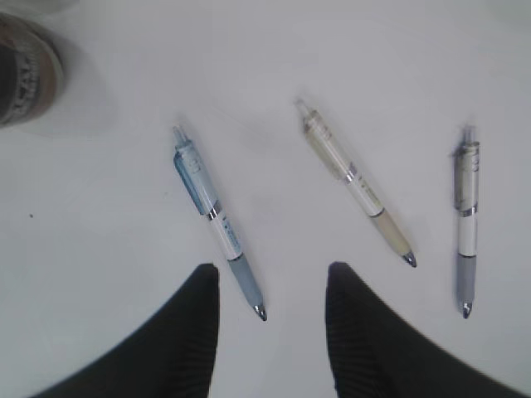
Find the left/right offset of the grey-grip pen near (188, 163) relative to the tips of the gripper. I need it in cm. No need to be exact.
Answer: Probably 5 cm left.
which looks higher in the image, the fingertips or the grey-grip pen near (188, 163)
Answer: In the image, the grey-grip pen near (188, 163) appears higher than the fingertips.
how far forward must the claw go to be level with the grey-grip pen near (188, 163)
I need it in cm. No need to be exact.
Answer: Around 14 cm to go.
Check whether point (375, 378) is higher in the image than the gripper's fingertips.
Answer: No.
